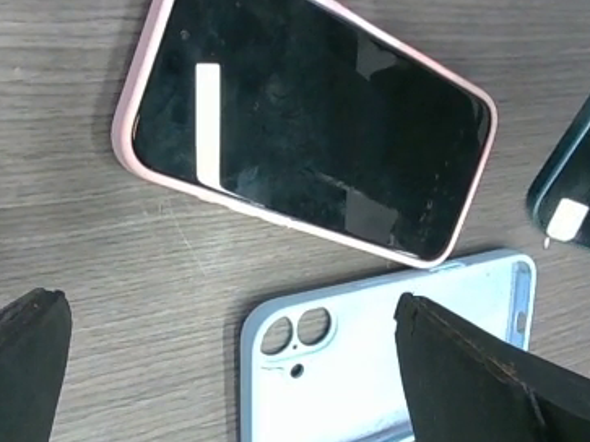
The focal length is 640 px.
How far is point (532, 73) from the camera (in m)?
0.283
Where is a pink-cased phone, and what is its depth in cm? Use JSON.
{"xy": [125, 114], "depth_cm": 18.6}
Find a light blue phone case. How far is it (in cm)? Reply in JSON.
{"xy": [321, 403], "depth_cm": 25.6}
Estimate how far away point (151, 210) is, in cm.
20.8
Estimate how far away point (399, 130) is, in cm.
23.7
